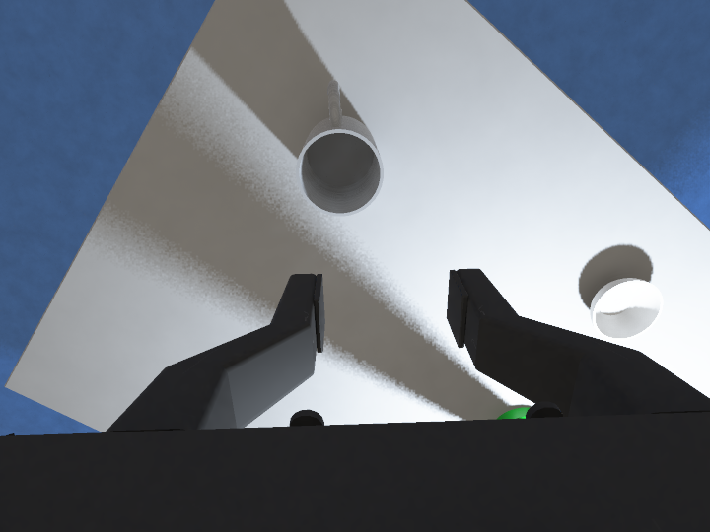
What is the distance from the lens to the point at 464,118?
47.8 cm

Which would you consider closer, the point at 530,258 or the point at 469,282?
the point at 469,282

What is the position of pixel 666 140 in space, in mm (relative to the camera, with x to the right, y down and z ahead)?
(953, -385, 1397)

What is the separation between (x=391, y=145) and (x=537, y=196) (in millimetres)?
176

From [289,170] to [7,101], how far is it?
128.6 centimetres

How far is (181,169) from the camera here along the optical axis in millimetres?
493

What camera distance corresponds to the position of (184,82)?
45.7 centimetres

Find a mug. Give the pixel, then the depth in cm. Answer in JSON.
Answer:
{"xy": [339, 163], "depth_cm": 49.0}

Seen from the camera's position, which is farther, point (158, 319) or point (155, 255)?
point (158, 319)

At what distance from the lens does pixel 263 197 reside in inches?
20.00

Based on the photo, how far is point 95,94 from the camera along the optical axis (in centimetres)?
130.6

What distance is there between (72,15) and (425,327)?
1301 millimetres

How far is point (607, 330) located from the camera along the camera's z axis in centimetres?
56.9

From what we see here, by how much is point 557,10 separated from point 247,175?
117.0 cm

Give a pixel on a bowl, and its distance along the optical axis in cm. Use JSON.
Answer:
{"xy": [625, 308], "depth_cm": 57.4}

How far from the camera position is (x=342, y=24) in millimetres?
439

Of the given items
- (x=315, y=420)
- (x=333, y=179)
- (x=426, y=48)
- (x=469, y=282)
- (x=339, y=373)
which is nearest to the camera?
(x=315, y=420)

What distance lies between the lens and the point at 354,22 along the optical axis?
17.26 inches

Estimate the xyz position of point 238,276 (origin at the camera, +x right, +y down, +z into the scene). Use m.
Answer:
(-0.140, 0.012, 0.547)
